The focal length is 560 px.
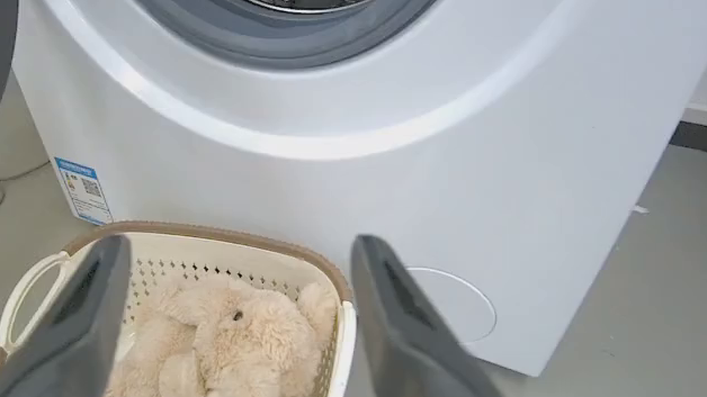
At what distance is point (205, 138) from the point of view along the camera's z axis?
1.752ft

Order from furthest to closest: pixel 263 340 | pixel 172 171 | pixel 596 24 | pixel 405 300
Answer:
pixel 172 171
pixel 263 340
pixel 596 24
pixel 405 300

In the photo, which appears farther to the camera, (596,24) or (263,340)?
(263,340)

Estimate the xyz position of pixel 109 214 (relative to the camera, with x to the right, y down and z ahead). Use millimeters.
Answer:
(-319, 19, 685)

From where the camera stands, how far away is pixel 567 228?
46.6 centimetres

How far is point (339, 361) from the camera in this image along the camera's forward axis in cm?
43.4

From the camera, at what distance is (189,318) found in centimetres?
48.1

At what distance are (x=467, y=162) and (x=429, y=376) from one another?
38.1cm

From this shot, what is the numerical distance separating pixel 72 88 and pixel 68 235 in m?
0.281

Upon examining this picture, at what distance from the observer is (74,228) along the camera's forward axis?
2.486 ft

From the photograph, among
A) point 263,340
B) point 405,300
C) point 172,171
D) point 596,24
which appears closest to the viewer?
point 405,300

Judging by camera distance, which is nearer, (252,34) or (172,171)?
(252,34)

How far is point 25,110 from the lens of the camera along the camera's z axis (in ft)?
3.225

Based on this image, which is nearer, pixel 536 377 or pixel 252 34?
pixel 252 34

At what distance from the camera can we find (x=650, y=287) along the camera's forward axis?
0.738 m

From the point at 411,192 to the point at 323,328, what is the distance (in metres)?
0.141

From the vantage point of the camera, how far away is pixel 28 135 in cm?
92.6

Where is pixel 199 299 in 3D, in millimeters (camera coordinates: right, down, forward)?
(-136, 90, 477)

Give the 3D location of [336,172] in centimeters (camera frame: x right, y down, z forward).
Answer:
(-1.7, -2.3, 50.5)

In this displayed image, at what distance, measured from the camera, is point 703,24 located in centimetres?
35.0

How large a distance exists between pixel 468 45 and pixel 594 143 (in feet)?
0.350

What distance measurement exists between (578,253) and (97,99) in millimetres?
472

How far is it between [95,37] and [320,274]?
1.060 feet
